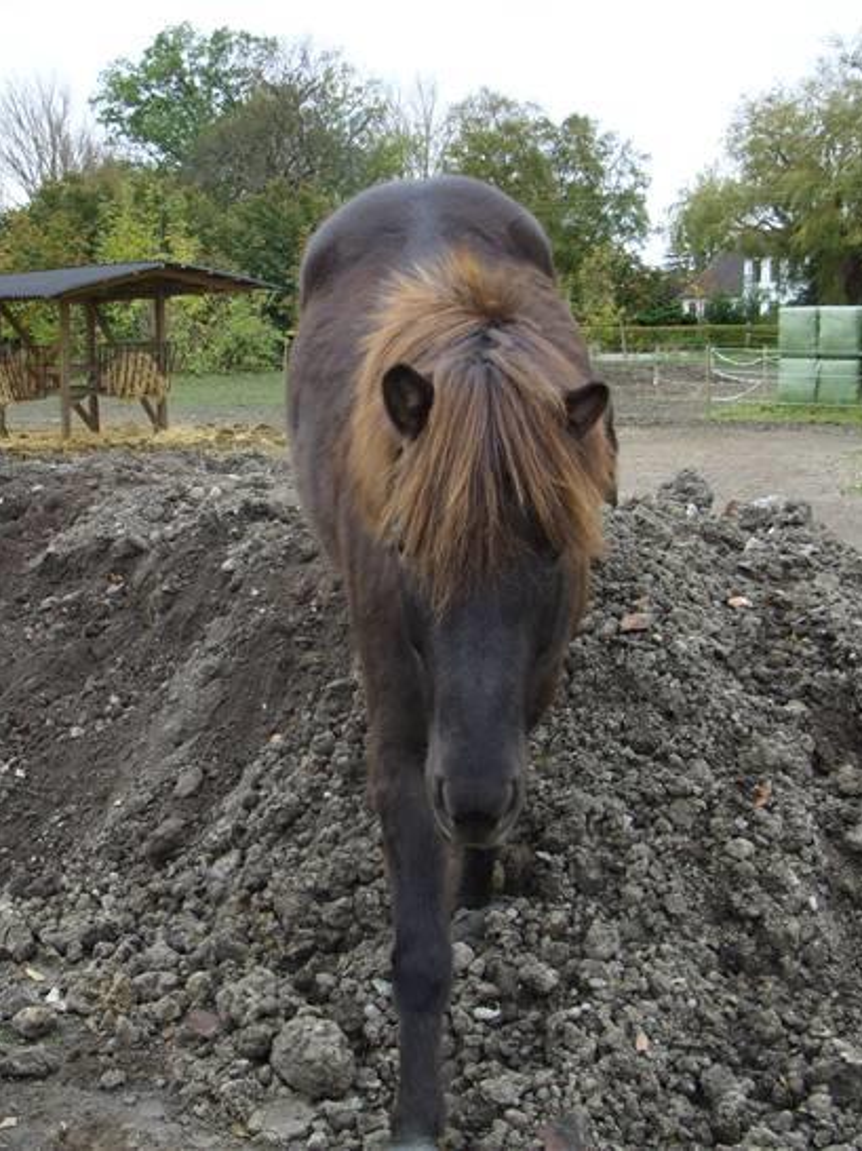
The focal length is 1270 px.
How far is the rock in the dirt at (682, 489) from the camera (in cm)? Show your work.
Opposite edges: (656, 495), (714, 495)
Actual size ≈ 29.8 cm
Size in the image = 714 - 656 = 58 px
Depth = focal length · actual size / size in the image = 1270 · 29.8 / 58 = 652.5 cm
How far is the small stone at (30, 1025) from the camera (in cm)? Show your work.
Opposite edges: (10, 1022), (57, 1022)
Actual size ≈ 13.5 cm
Size in the image = 57 - 10 = 47 px
Depth = focal length · actual size / size in the image = 1270 · 13.5 / 47 = 364.8 cm
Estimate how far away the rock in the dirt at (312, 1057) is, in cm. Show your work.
Opposite edges: (269, 1057), (354, 1057)
Actual size ≈ 21.4 cm
Size in the image = 354 - 269 = 85 px
Depth = focal length · actual size / size in the image = 1270 · 21.4 / 85 = 319.7 cm
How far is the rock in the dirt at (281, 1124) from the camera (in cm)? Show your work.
Opposite edges: (248, 1121), (314, 1121)
Actual size ≈ 16.3 cm
Size in the image = 314 - 248 = 66 px
Depth = focal length · actual size / size in the image = 1270 · 16.3 / 66 = 313.7 cm
